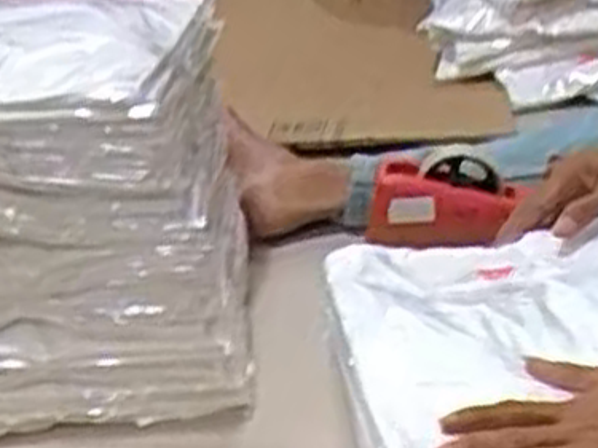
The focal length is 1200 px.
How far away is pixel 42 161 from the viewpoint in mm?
864

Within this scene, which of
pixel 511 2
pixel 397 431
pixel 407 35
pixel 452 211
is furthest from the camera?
pixel 407 35

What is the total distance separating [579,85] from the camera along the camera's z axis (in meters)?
1.405

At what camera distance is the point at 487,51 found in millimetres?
1468

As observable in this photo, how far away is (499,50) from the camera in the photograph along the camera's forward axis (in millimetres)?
1450

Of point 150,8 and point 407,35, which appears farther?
point 407,35

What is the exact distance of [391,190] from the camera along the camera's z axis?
113.5 centimetres

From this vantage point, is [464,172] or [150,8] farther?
[464,172]

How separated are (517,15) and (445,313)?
0.547 meters

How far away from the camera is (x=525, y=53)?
1415 millimetres

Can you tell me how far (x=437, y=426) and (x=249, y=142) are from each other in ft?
1.899

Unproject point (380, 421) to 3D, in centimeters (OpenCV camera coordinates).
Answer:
(5.4, 13.1, 79.9)

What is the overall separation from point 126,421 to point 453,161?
1.281 feet

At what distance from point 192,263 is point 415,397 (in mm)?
218

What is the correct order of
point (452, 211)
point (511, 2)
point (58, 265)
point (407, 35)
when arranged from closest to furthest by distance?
point (58, 265)
point (452, 211)
point (511, 2)
point (407, 35)

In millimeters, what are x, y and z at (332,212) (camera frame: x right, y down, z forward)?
(34, -11, 1233)

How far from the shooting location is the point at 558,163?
3.478 feet

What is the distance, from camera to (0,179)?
87.8 centimetres

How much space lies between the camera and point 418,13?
5.236ft

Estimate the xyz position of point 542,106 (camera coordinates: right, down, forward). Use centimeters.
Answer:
(29.4, -14.2, 145.4)

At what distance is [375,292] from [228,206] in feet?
0.895

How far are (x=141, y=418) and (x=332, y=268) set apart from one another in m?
0.195
